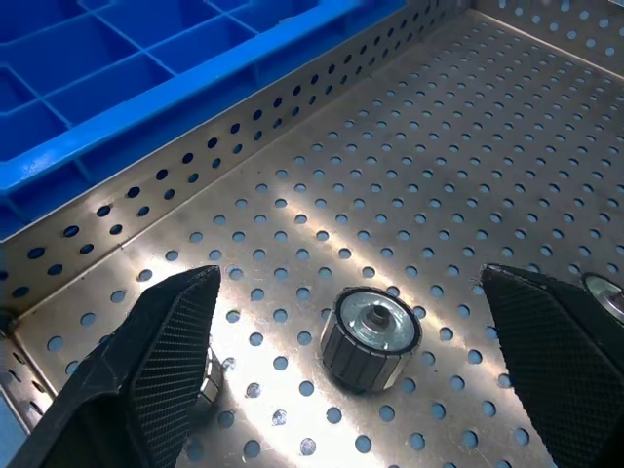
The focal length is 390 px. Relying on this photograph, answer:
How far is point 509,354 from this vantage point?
0.296ft

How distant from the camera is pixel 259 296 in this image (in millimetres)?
198

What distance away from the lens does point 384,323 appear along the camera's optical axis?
162mm

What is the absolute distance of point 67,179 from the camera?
0.172m

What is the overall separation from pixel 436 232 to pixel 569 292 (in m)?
0.156

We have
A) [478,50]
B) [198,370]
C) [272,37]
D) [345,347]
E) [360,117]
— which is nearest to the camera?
[198,370]

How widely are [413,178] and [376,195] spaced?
0.100 feet

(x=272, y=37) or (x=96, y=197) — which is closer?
(x=96, y=197)

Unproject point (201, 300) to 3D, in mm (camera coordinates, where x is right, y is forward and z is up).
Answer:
(-24, 88, -15)

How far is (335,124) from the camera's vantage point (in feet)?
0.893

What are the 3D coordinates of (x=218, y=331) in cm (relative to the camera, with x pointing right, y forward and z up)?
(-4.2, 18.6, -4.7)

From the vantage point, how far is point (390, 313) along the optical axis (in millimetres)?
167

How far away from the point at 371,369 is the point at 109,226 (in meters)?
0.143

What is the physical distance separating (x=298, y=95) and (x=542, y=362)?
21.0 cm

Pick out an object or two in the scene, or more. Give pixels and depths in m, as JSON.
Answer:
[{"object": "upright roller", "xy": [370, 337], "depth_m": 0.155}]

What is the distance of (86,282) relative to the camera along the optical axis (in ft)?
0.640

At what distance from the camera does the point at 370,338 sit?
154 millimetres

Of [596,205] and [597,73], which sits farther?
[597,73]
